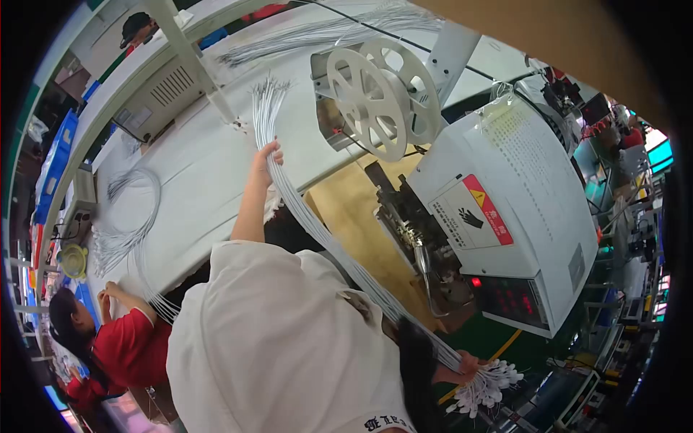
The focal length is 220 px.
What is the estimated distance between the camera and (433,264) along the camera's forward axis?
1.674 ft

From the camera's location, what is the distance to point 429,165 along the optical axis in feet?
0.897

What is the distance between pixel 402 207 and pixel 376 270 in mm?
223

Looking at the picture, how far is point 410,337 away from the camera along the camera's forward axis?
0.344m

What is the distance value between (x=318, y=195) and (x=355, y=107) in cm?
43.0

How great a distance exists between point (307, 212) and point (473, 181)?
0.380 metres

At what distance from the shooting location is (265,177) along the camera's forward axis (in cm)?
47.5

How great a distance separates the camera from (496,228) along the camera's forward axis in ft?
0.692

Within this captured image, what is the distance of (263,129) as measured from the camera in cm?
49.7

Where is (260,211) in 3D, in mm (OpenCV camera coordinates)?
(-171, -20, 438)

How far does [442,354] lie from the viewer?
0.382 metres

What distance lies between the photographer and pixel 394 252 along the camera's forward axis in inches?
24.91

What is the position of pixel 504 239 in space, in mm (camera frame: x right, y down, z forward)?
(187, 21, 204)

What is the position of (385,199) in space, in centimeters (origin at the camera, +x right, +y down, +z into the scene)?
(10.8, -5.5, 54.8)

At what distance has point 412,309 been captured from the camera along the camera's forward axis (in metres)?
0.623
